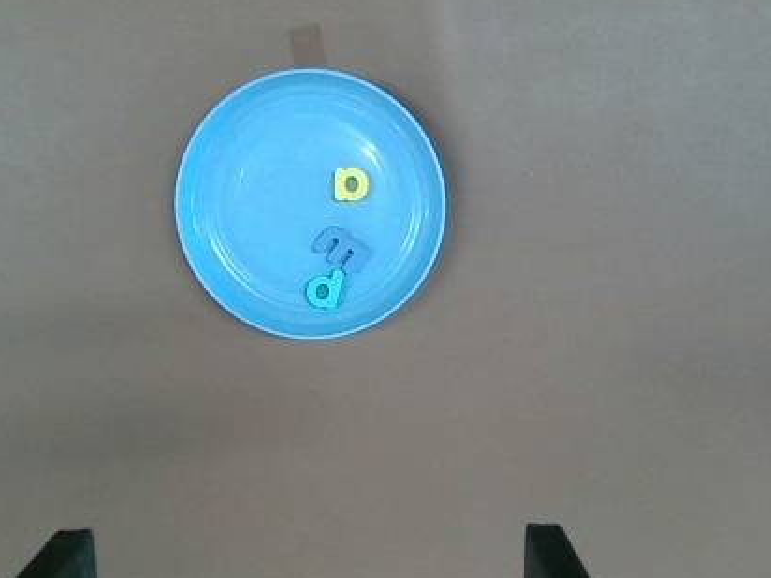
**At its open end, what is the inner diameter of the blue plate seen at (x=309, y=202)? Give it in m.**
approx. 0.185 metres

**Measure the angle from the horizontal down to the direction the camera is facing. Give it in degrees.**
approx. 80°

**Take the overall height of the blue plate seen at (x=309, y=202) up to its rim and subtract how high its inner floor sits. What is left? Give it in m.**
approx. 0.018 metres

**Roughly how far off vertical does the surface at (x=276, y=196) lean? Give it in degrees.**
approx. 88°

